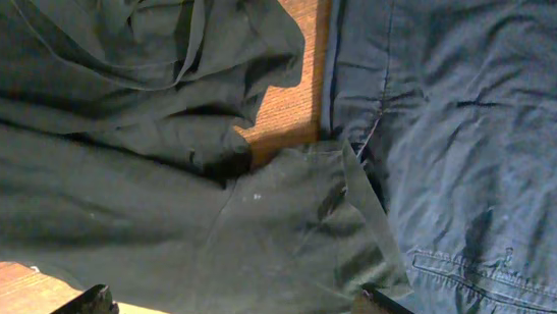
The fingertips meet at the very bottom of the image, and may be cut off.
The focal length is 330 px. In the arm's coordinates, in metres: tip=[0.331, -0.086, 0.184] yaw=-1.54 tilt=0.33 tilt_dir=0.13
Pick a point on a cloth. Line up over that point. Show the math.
Cloth: at (82, 98)
Where the gripper would land: (240, 203)
Offset right in the image ≈ -0.137 m
Offset up in the image ≈ 0.088 m
Image right, in the arm's axes = (cos(yaw), sin(yaw)) = (cos(-1.54), sin(-1.54)) = (0.031, -1.000)
Image up, in the arm's axes = (-sin(yaw), cos(yaw)) = (1.000, 0.031)
Move = offset right · image right + offset up · image up = -0.137 · (0.031, -1.000) + 0.088 · (1.000, 0.031) = (0.084, 0.140) m
New position = tip + move = (0.331, -0.086) + (0.084, 0.140) = (0.415, 0.054) m
Distance to move = √(0.084² + 0.140²) = 0.163 m
Lined up already (within 0.02 m)? 0.163 ≥ 0.02, so no
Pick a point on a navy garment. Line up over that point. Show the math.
Navy garment: at (442, 96)
Where the gripper would land: (240, 203)
Offset right in the image ≈ 0.154 m
Offset up in the image ≈ 0.086 m
Image right, in the arm's axes = (cos(yaw), sin(yaw)) = (cos(-1.54), sin(-1.54)) = (0.031, -1.000)
Image up, in the arm's axes = (-sin(yaw), cos(yaw)) = (1.000, 0.031)
Move = offset right · image right + offset up · image up = 0.154 · (0.031, -1.000) + 0.086 · (1.000, 0.031) = (0.091, -0.151) m
New position = tip + move = (0.331, -0.086) + (0.091, -0.151) = (0.422, -0.237) m
Distance to move = √(0.091² + (-0.151)²) = 0.176 m
Lined up already (within 0.02 m)? 0.176 ≥ 0.02, so no
